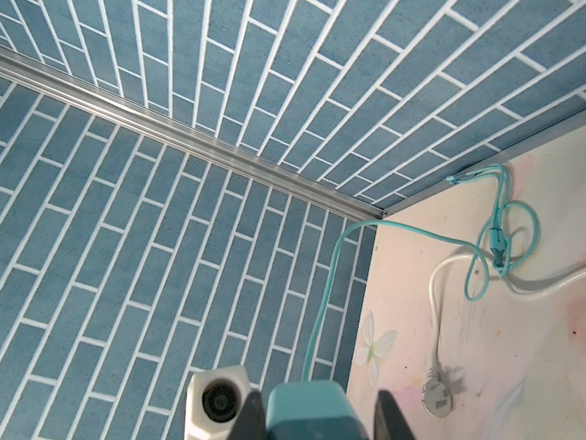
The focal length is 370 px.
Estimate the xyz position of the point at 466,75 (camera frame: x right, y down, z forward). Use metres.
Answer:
(0.182, -0.141, 0.367)

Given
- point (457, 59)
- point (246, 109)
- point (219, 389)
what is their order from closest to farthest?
point (219, 389), point (457, 59), point (246, 109)

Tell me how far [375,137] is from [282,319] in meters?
0.342

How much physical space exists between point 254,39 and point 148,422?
53.1 centimetres

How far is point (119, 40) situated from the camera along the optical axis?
491 mm

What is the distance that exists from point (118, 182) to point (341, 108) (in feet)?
1.305

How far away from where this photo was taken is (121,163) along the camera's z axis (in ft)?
2.100

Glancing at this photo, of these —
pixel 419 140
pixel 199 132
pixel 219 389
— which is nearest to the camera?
pixel 219 389

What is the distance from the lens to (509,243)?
0.378 metres

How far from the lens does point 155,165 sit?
656mm

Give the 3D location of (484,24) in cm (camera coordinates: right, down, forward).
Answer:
(17.2, -16.3, 31.0)

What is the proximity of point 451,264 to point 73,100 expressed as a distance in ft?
2.093

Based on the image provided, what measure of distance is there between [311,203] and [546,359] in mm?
475

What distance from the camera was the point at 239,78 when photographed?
0.487 meters

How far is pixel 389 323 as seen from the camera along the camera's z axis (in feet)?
1.809

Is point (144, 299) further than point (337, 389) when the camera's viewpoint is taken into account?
Yes

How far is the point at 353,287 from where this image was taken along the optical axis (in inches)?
28.14

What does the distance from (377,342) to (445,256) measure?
175 millimetres

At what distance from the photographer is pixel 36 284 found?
573mm

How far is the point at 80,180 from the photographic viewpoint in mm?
617

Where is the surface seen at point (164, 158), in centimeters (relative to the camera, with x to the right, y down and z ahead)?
(-22.6, -10.3, 66.3)

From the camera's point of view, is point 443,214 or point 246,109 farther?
point 246,109

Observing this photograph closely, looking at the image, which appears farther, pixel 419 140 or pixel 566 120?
pixel 419 140
